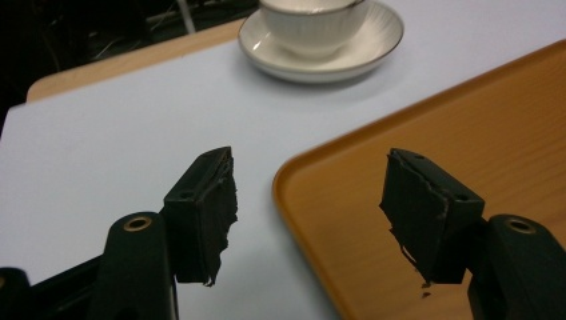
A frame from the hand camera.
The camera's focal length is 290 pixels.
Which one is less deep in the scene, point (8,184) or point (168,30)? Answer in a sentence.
Checking point (8,184) against point (168,30), the one with less depth is point (8,184).
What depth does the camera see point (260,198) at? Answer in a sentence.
Looking through the camera, point (260,198) is about 8.7 inches away.
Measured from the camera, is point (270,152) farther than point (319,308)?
yep
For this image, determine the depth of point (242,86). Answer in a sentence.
The distance between the lens and point (242,86) is 12.6 inches.
